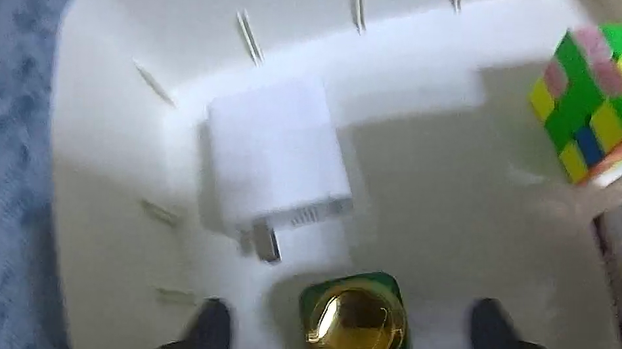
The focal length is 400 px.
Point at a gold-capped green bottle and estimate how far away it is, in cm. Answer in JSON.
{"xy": [354, 334], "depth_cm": 12.2}
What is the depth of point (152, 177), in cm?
16.4
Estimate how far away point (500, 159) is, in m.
0.18
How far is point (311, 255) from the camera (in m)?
0.17
